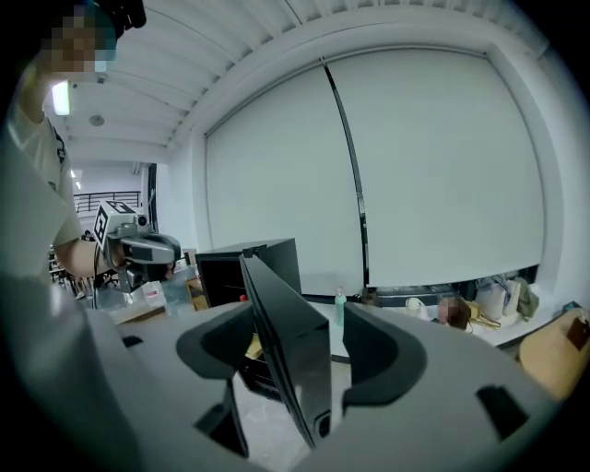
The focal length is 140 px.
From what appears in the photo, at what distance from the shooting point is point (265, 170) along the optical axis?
118.7 cm

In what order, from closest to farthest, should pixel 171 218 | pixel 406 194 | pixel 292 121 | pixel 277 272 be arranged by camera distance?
pixel 277 272 → pixel 406 194 → pixel 292 121 → pixel 171 218

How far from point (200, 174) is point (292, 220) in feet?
4.932

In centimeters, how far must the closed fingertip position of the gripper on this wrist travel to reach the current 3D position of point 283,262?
51.8

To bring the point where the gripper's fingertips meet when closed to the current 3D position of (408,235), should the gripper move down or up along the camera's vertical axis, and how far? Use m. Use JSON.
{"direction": "up", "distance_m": 0.055}

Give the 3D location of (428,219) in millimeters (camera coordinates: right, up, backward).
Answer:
(817, 101, -689)

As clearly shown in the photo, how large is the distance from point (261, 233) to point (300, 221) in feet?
1.398

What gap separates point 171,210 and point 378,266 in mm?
3081

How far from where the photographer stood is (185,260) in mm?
1558

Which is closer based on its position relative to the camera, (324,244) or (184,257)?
(324,244)

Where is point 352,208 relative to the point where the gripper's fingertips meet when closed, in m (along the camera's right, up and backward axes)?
(0.382, 0.241, -0.819)

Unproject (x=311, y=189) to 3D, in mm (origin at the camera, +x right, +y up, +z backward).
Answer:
(95, 355, -1033)

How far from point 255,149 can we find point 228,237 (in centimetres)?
101.0

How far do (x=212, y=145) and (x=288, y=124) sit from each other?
1.196 metres

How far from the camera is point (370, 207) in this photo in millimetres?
848

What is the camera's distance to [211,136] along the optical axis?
1.507m

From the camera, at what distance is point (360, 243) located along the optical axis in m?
0.938

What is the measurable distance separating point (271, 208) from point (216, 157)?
1.150 metres

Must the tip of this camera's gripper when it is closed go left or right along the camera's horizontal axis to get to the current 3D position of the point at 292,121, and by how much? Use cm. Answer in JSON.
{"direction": "left", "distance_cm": 4.5}

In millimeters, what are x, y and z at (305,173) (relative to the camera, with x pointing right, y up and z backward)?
(54, 484, -1031)

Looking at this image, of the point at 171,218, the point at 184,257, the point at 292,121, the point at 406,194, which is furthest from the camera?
the point at 171,218

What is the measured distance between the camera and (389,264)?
0.834 metres

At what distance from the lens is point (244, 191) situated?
1327mm

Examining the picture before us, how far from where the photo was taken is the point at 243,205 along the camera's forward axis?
135.9 cm

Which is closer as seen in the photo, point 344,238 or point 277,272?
point 277,272

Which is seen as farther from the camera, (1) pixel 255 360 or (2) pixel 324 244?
(2) pixel 324 244

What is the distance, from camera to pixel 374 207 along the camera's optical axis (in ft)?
2.738
